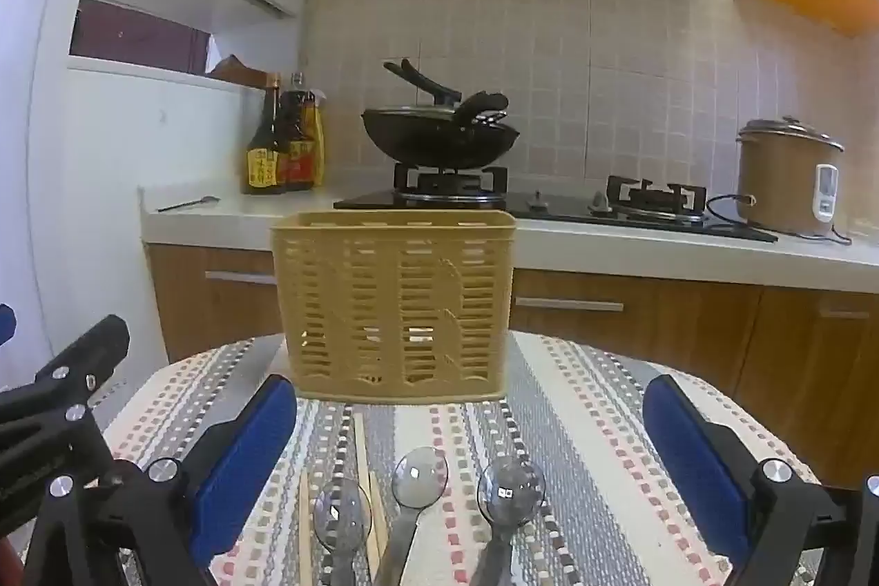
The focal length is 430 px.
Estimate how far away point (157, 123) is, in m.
0.56
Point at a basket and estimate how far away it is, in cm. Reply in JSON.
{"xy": [393, 300], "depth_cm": 30.3}
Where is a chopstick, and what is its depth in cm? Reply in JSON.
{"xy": [378, 547], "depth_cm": 18.8}
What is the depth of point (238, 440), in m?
0.08
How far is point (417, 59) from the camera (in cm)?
102.8
